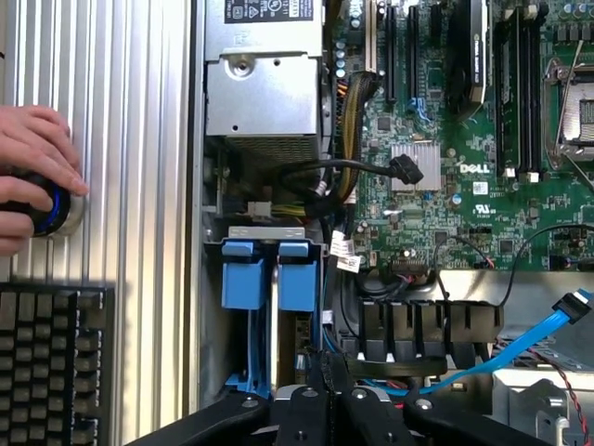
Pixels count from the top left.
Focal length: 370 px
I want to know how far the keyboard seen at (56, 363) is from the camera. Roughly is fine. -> 346 millimetres
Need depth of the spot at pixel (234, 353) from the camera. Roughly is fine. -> 276 millimetres
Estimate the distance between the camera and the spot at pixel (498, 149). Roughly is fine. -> 330 millimetres
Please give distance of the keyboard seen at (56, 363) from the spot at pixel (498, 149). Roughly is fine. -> 461 millimetres
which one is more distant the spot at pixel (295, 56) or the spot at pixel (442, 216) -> The spot at pixel (442, 216)
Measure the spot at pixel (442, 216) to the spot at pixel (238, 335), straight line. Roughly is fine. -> 211 millimetres
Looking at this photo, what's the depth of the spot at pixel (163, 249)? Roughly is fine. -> 383 millimetres
